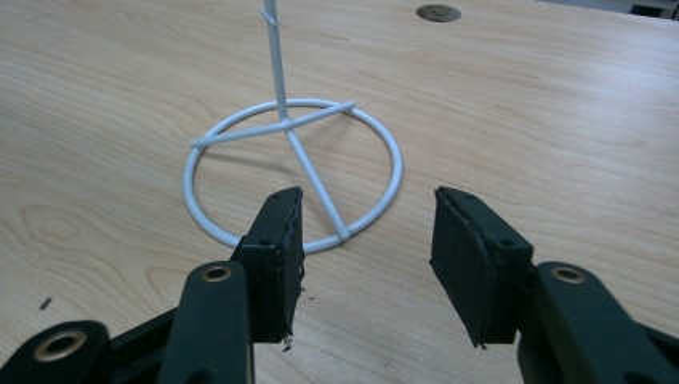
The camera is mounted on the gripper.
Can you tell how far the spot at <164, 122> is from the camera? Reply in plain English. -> The photo places the spot at <164, 122> at a depth of 25.7 centimeters.
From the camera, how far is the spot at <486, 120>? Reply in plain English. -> The distance between the lens and the spot at <486, 120> is 25.3 centimeters.
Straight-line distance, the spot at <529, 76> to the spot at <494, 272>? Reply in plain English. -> distance from the spot at <529, 76> to the spot at <494, 272> is roughly 28.0 centimeters
